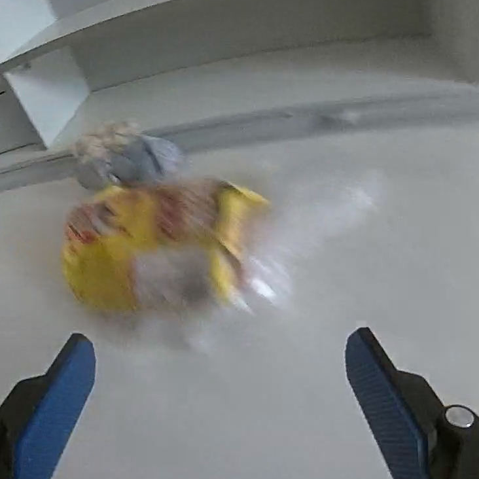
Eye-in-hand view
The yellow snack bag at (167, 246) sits 19.0 cm from the camera.
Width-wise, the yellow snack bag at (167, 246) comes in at 6.3 cm.
